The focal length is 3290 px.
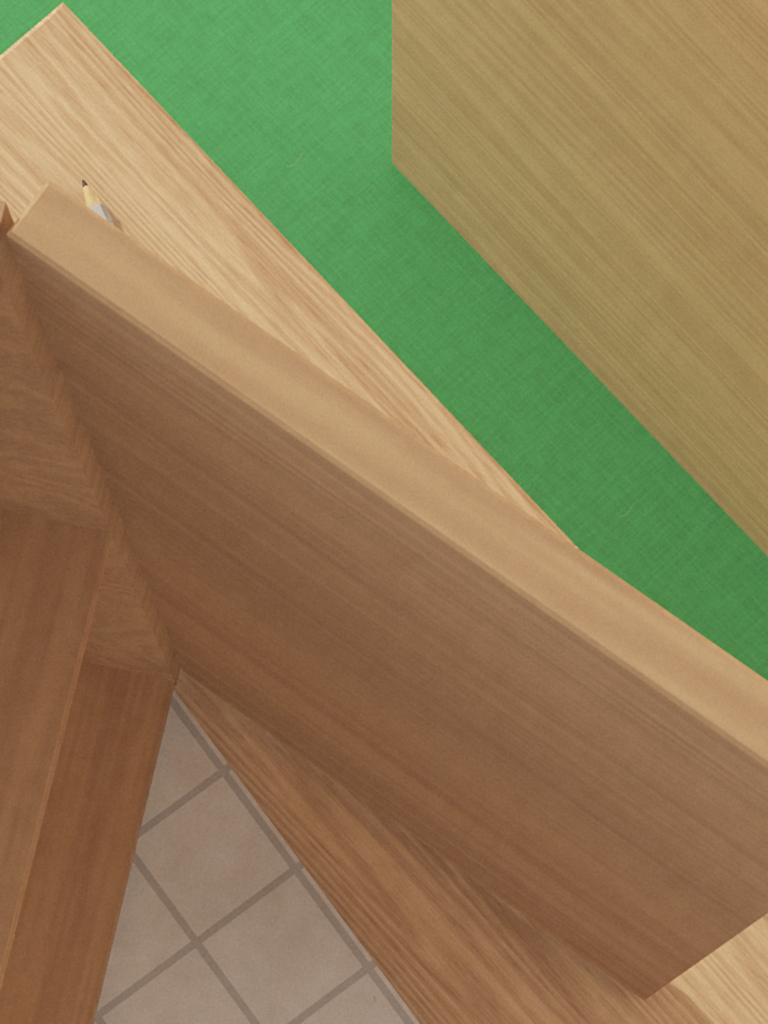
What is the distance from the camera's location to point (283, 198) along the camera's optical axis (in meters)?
1.899

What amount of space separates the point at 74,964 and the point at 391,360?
0.255 metres

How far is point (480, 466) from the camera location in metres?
1.234

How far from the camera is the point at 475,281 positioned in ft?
6.197

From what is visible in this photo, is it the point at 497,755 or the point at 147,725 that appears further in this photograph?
the point at 147,725

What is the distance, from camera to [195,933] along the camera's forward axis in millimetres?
1196

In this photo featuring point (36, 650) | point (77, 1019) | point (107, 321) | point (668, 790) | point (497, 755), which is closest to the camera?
point (107, 321)

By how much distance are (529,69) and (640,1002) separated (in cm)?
51.3

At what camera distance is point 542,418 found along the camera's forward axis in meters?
1.873

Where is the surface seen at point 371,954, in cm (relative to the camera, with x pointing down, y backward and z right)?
(16.1, -119.8, -0.5)

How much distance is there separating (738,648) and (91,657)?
0.723 metres

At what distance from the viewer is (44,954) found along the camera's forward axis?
3.883 ft

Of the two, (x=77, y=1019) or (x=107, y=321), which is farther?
(x=77, y=1019)

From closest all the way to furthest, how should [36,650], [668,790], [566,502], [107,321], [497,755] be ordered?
[107,321]
[668,790]
[497,755]
[36,650]
[566,502]

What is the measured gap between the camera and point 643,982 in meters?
1.133

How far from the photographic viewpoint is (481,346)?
1.881m

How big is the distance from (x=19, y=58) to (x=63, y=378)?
0.512m

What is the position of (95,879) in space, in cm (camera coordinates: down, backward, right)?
(13.3, -118.9, -10.4)

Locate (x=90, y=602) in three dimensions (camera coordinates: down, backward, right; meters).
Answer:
(0.025, -0.923, -0.082)

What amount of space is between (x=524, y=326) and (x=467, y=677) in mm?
1118

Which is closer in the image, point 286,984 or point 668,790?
point 668,790

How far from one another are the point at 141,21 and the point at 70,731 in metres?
0.809

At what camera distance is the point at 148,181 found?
1256 mm
